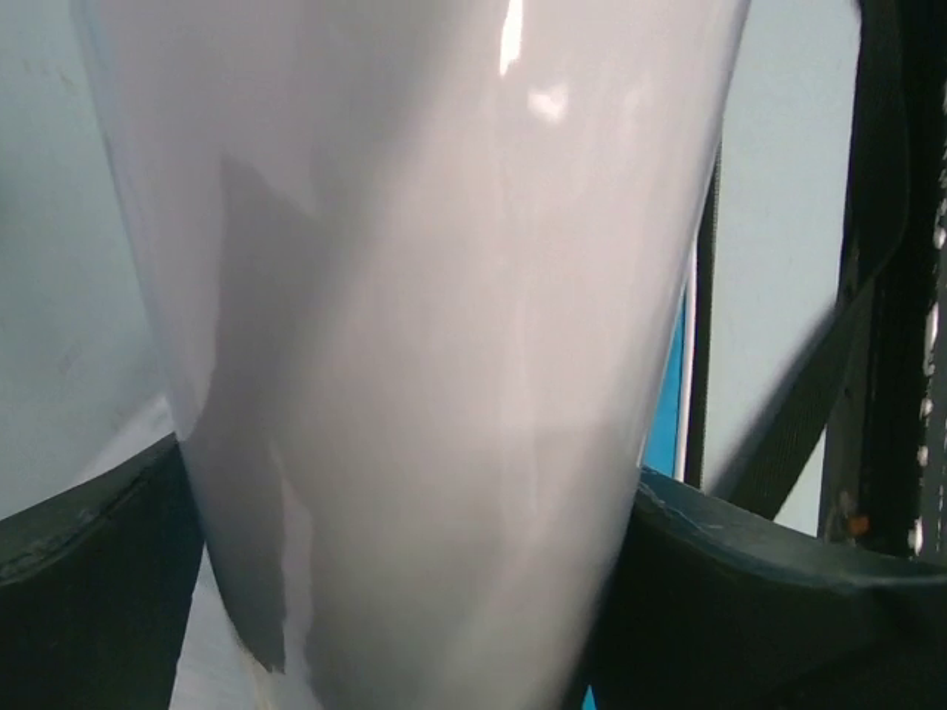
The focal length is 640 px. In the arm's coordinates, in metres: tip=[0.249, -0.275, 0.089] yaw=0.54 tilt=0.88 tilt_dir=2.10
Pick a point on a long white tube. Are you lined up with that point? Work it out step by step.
Long white tube: pixel (413, 169)
Going straight down, the gripper lands at: (381, 433)
Gap right in the picture ≈ 0.004 m
Gap up in the picture ≈ 0.036 m
Picture right, in the arm's axes = (cos(yaw), sin(yaw)) = (cos(0.54), sin(0.54)) = (0.858, 0.514)
Picture up, in the arm's axes = (-sin(yaw), cos(yaw)) = (-0.514, 0.858)
Move = gap right * picture right + gap up * picture up = 0.004 * (0.858, 0.514) + 0.036 * (-0.514, 0.858) = (-0.015, 0.033) m
Goal = tip + move = (0.249, -0.275) + (-0.015, 0.033) = (0.234, -0.242) m
Length of the move = sqrt((-0.015)^2 + 0.033^2) = 0.036 m
Lined up (within 0.02 m)? 0.036 >= 0.02, so no
